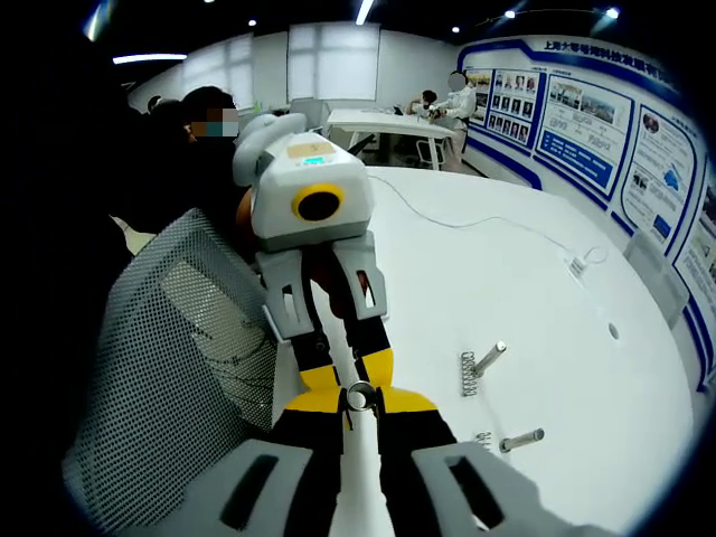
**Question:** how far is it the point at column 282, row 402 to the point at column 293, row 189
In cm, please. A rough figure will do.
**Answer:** 20 cm

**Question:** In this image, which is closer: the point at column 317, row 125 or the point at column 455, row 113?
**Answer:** The point at column 455, row 113

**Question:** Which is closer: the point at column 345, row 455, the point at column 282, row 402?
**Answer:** The point at column 345, row 455

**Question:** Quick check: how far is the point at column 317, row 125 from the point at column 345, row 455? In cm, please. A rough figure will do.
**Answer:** 283 cm

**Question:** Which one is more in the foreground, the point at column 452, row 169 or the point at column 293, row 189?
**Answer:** The point at column 293, row 189

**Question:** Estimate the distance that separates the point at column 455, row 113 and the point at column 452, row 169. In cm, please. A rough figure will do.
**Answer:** 64 cm

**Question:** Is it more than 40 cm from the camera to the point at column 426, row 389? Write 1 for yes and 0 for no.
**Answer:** 0

